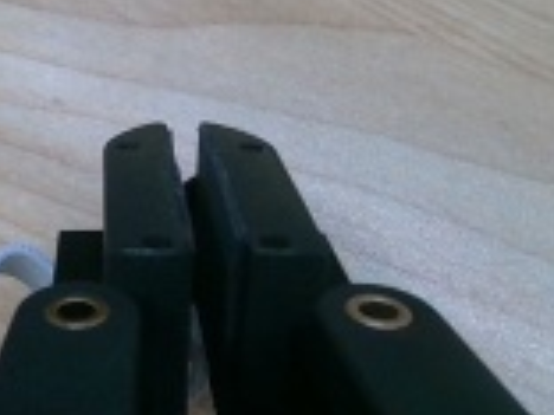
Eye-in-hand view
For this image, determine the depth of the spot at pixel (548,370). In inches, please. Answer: Roughly 5.0 inches from the viewpoint.
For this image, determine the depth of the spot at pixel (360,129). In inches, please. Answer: Roughly 5.5 inches from the viewpoint.
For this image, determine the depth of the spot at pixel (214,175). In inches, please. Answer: Roughly 3.8 inches from the viewpoint.
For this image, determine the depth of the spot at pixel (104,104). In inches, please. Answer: Roughly 5.3 inches from the viewpoint.
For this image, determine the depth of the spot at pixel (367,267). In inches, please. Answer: Roughly 5.1 inches from the viewpoint.
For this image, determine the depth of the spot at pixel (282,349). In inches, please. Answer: Roughly 3.2 inches from the viewpoint.
